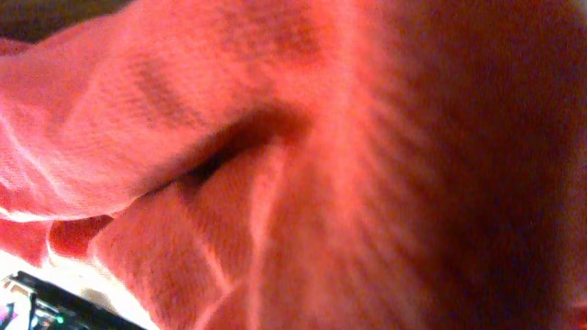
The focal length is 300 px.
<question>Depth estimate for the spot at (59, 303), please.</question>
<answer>~51 centimetres</answer>
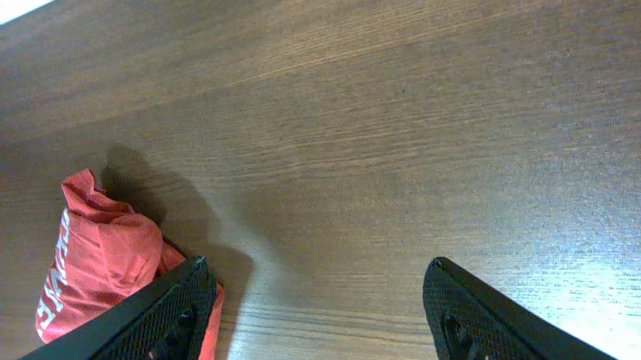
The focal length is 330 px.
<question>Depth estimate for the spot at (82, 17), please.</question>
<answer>~38 centimetres</answer>
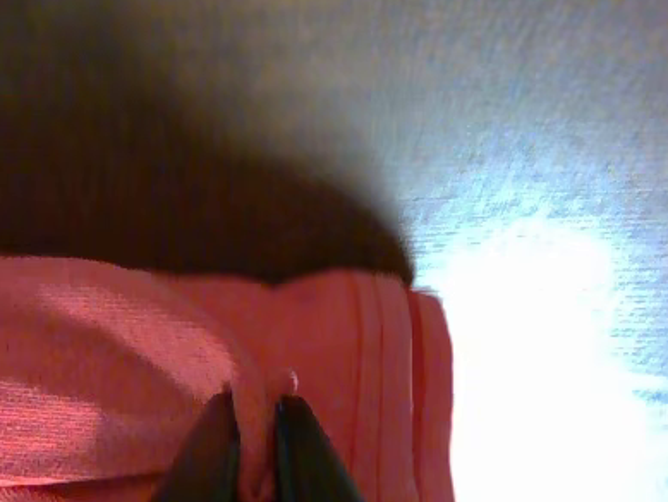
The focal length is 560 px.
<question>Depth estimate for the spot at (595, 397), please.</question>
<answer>~24 centimetres</answer>
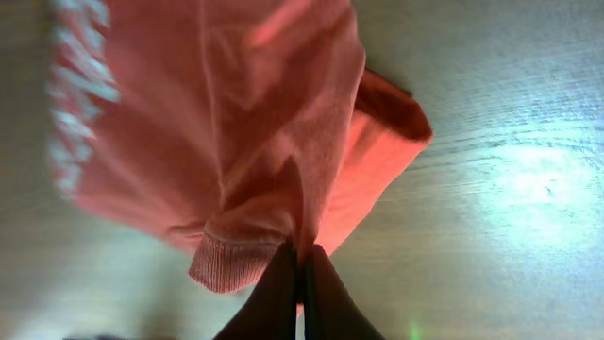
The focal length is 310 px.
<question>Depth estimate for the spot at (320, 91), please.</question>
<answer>~18 centimetres</answer>
